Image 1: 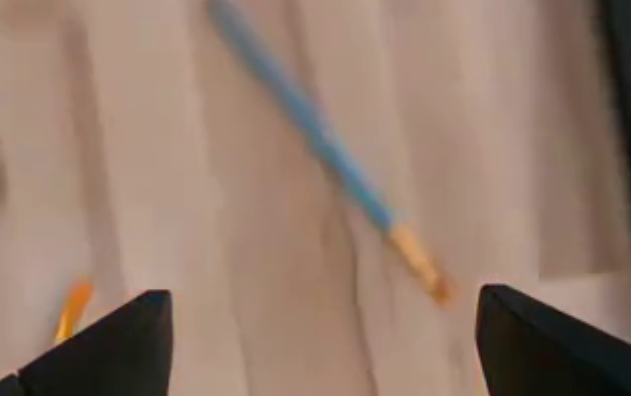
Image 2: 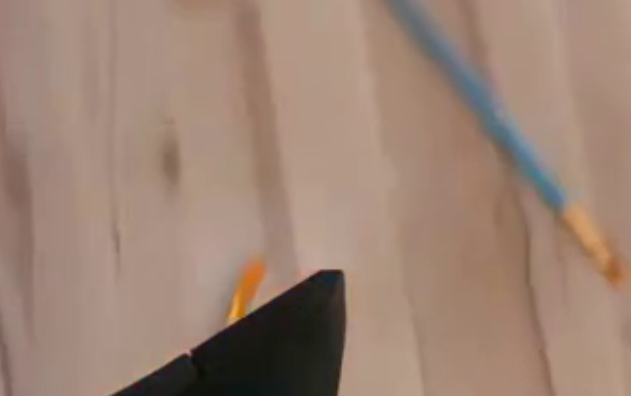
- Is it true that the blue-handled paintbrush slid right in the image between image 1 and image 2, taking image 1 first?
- yes
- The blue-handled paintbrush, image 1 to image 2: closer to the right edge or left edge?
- right edge
